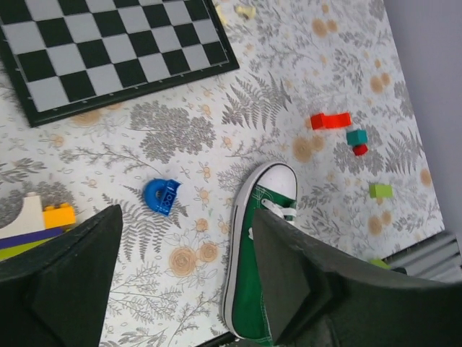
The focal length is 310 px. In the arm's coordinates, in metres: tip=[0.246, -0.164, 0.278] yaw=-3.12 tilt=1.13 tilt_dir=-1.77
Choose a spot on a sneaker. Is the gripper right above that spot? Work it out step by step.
Sneaker: pixel (268, 191)
Going straight down, the gripper lands at: (99, 230)
Offset right in the image: about 0.231 m
Offset up in the image: about 0.060 m
Image right, in the arm's axes = (cos(yaw), sin(yaw)) = (cos(-3.12), sin(-3.12)) = (-1.000, -0.022)
Image up, in the arm's axes = (-sin(yaw), cos(yaw)) = (0.022, -1.000)
Move = offset right * image right + offset up * image up = 0.231 * (-1.000, -0.022) + 0.060 * (0.022, -1.000) = (-0.230, -0.065) m
Target = tip + move = (0.246, -0.164) + (-0.230, -0.065) = (0.016, -0.229) m
Length of the move = sqrt((-0.230)^2 + (-0.065)^2) = 0.239 m
Lined up (within 0.02 m)? 0.239 >= 0.02, so no
